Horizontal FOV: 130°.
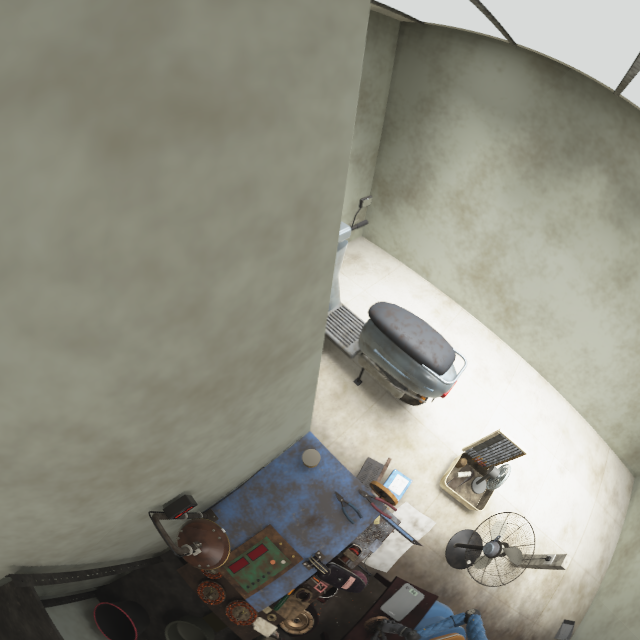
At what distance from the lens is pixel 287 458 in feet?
3.937

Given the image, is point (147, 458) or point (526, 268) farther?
point (526, 268)

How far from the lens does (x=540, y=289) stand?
2.062 meters

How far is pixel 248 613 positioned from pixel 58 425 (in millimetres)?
1413

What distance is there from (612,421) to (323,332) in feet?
11.714

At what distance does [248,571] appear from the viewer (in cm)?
83.3

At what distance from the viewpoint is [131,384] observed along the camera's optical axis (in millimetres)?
312

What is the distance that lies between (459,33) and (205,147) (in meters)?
2.741

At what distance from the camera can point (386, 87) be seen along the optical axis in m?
2.034

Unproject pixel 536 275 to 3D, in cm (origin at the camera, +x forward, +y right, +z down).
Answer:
(203.7, 199.4, -41.0)

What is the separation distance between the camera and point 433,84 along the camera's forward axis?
68.70 inches

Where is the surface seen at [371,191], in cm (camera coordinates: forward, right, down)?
(304.8, 60.8, -151.6)

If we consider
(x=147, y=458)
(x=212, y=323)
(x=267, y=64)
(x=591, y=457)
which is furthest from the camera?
(x=591, y=457)

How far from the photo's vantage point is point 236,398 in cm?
55.5

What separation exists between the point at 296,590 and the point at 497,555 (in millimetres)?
1187

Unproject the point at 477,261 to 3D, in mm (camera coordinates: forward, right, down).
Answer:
(2493, 1588, -590)

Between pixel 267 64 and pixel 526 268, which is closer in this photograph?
pixel 267 64

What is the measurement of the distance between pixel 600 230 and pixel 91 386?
9.307 ft

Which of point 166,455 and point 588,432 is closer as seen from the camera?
point 166,455

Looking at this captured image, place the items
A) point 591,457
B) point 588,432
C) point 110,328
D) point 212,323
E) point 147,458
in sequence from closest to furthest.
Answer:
point 110,328
point 212,323
point 147,458
point 591,457
point 588,432

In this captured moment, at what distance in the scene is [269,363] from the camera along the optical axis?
56.1cm

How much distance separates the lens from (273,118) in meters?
0.227

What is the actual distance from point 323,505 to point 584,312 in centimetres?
264.1
